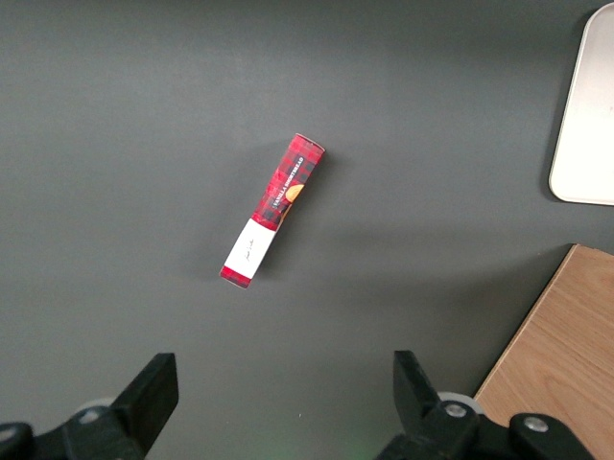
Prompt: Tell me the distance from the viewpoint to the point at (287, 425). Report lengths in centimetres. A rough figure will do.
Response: It's 66 centimetres away.

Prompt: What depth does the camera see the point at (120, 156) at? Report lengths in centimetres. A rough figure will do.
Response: About 54 centimetres from the camera.

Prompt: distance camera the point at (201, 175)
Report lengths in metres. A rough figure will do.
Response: I'd say 0.55 metres.

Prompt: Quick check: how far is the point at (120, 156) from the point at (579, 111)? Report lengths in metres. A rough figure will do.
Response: approx 0.66 metres

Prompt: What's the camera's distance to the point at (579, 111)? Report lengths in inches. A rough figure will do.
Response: The point at (579, 111) sits about 21 inches away.

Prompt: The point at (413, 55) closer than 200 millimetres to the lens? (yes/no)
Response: No

